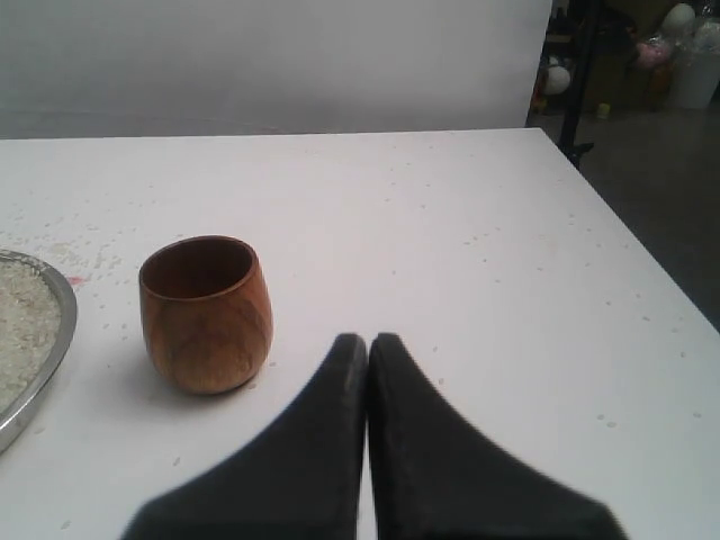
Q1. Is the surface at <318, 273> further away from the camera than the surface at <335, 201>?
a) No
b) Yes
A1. a

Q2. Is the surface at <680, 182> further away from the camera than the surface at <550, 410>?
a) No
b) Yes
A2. b

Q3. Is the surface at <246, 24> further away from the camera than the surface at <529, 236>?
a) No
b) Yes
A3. b

